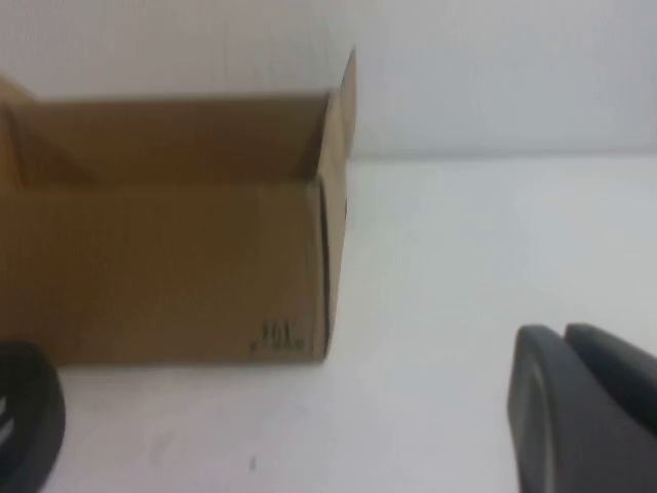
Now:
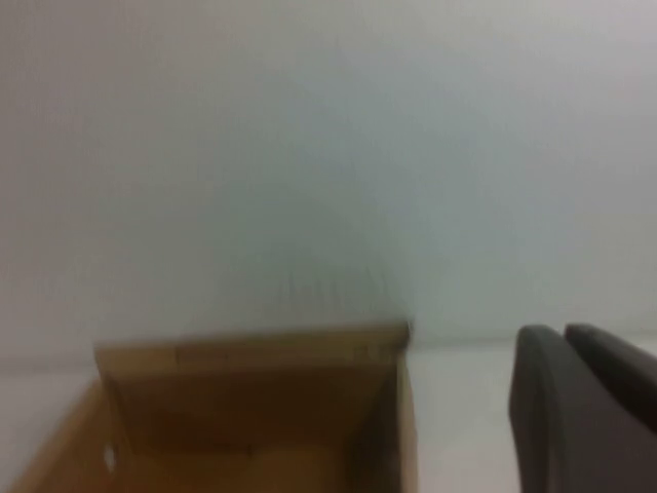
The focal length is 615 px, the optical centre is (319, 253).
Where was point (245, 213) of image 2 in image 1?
out of view
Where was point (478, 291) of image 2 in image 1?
[412, 77]
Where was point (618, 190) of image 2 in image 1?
out of view
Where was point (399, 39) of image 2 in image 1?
out of view
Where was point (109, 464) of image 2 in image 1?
out of view
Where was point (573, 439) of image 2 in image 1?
on the gripper
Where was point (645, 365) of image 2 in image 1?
on the gripper
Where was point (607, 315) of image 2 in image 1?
[541, 115]
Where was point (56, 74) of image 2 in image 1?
out of view
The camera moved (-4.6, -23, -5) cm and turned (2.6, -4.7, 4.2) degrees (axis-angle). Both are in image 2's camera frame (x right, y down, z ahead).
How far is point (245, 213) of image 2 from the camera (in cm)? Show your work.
In image 1: out of view, so can't triangulate
Depth ~ 73.0 cm
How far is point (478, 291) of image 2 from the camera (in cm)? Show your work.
In image 1: (412, 77)
Lens distortion: small
Corrected for the turn = (412, 77) rotated by (-2.6, 4.7, -4.2) degrees = (451, 96)
Shift in y = 96 - 291 = -195 px
Pixels from centre = 96 - 253 = -157 px
Depth = (focal length * move down - pixels from centre * move ahead) / shift = (615 * (-23) - (-157) * (-5)) / (-195) = (-14145 - 785) / (-195) = -14930 / (-195) = 76.6 cm
